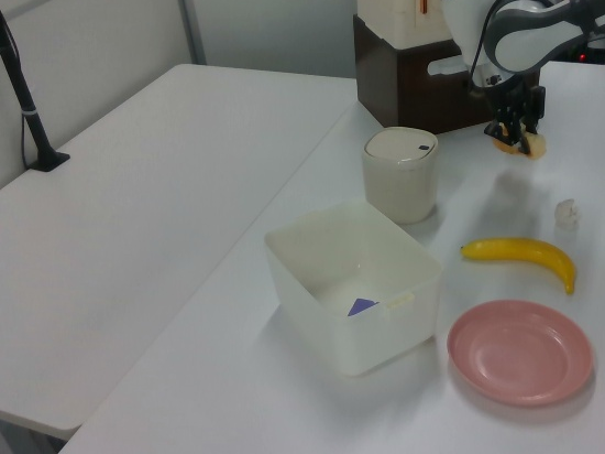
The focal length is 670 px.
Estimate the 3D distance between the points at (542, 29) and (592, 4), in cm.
7.1
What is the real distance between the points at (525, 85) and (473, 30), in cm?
16.0
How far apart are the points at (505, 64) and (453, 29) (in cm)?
13.3
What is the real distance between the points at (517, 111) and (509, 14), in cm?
25.5
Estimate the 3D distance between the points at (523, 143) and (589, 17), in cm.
34.8
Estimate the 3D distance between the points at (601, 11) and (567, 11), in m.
0.04
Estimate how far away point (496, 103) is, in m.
1.18
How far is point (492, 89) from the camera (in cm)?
115.8
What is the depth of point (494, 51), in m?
1.00
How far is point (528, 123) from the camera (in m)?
1.25
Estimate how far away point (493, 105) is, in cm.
118.8
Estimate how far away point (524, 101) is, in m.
1.20
